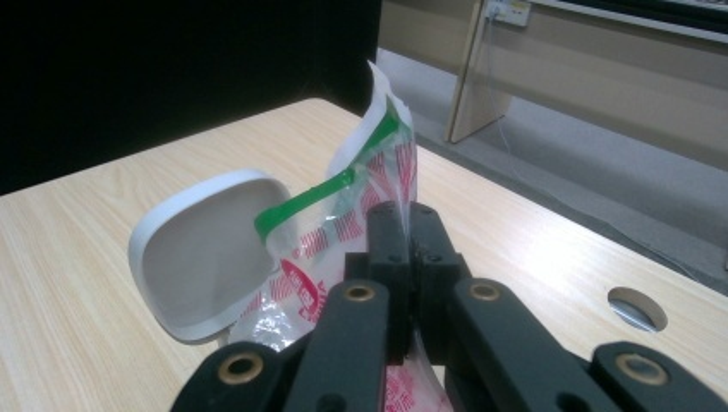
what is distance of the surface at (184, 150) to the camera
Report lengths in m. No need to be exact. 0.50 metres.
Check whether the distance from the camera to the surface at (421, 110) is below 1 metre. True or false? False.
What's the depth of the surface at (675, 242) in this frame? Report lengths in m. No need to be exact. 1.49 metres.
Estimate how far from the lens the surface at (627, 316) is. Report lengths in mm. 339 millimetres.
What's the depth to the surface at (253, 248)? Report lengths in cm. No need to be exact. 19 centimetres.
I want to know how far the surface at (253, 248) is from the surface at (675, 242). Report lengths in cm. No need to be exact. 186 centimetres.
